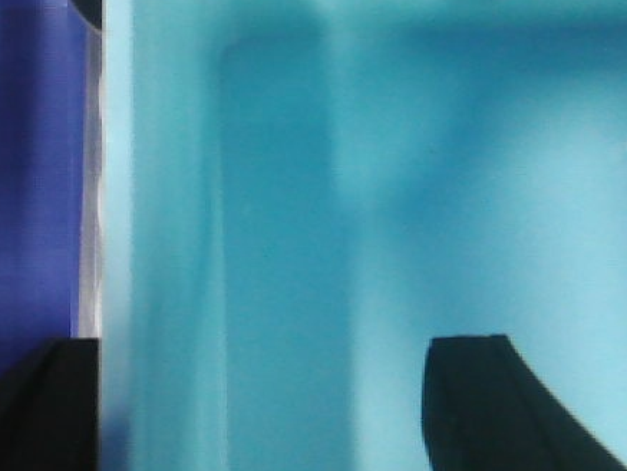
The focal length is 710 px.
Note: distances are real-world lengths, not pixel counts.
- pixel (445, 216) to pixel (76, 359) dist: 12.0 cm
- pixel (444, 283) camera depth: 19.4 cm
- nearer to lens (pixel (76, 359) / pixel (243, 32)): pixel (76, 359)
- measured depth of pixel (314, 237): 19.3 cm
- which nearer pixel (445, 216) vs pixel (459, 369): pixel (459, 369)
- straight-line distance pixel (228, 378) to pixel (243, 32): 9.9 cm
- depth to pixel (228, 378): 20.3 cm
